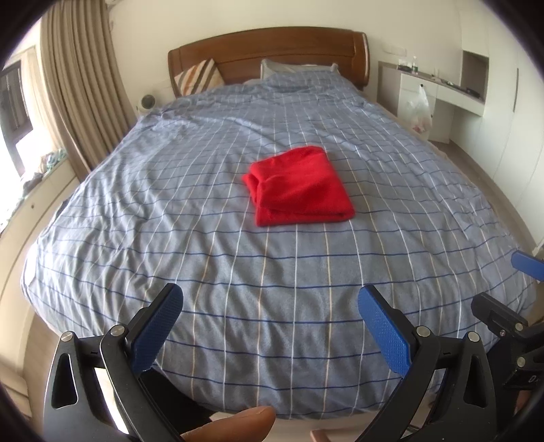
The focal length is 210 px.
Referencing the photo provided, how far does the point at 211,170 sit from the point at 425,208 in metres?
0.539

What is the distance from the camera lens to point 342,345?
9.24 inches

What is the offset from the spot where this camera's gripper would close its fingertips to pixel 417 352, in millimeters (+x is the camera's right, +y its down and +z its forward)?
(53, 11, -80)

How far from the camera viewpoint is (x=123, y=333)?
0.204 feet

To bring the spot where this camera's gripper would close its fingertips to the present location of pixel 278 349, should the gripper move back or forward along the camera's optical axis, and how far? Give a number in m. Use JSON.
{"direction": "forward", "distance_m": 0.114}

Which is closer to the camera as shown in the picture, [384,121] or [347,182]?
[347,182]

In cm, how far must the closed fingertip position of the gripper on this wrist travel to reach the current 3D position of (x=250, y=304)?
16.6

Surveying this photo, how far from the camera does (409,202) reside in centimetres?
39.1

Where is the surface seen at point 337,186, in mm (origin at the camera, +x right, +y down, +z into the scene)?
(128, -74, 378)

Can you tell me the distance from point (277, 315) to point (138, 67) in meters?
2.536

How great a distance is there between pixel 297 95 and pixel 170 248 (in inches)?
45.35

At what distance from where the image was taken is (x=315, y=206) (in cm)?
36.2

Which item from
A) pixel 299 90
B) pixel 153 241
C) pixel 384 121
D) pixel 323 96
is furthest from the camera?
pixel 299 90

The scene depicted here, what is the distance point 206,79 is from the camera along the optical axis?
1.424 m

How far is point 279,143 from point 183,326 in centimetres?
55.8

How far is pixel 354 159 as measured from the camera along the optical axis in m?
0.512

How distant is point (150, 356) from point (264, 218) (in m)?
0.315

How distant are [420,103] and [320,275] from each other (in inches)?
71.50

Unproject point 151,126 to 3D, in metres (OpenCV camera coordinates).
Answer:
(-0.685, -0.575, 0.986)

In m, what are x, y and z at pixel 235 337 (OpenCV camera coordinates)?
(-0.047, 0.152, 0.256)

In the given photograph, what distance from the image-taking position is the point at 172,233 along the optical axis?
1.250 ft

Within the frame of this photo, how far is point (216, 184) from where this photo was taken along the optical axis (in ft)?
1.605

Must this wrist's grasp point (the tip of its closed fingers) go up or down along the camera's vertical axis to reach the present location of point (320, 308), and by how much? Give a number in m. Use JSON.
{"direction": "down", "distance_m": 0.077}

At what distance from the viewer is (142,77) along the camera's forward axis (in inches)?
58.87

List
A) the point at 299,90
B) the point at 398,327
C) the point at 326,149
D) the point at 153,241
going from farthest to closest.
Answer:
the point at 299,90, the point at 326,149, the point at 153,241, the point at 398,327

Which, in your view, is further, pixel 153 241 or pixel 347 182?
pixel 347 182

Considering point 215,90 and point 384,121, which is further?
point 215,90
